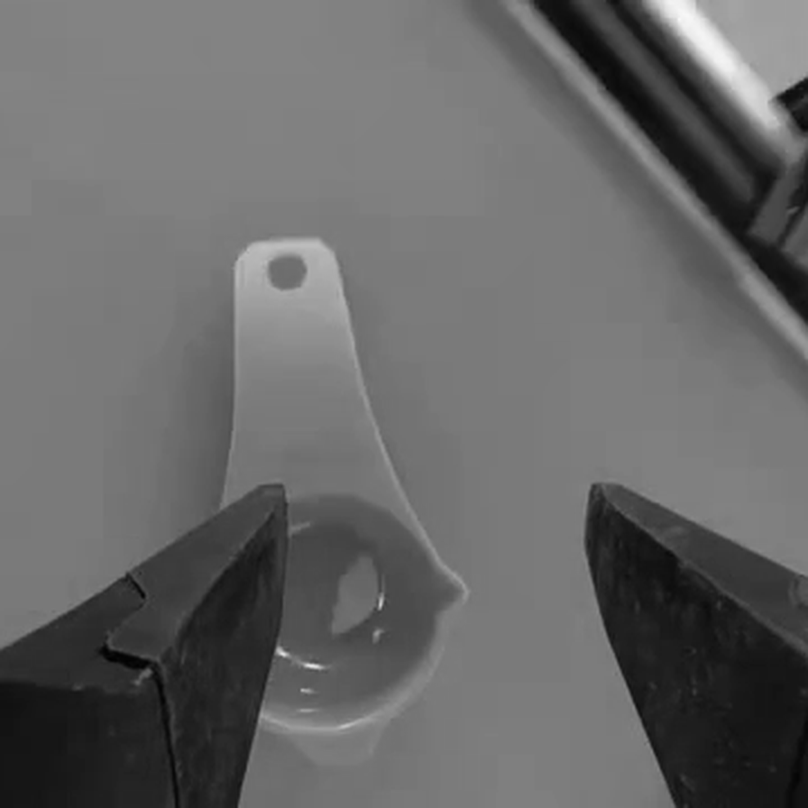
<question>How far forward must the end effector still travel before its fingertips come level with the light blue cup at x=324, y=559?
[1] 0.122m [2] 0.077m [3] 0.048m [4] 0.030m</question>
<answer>[2] 0.077m</answer>
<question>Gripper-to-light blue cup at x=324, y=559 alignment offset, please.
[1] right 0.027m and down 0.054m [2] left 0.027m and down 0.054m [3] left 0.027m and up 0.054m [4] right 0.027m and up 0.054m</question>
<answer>[2] left 0.027m and down 0.054m</answer>
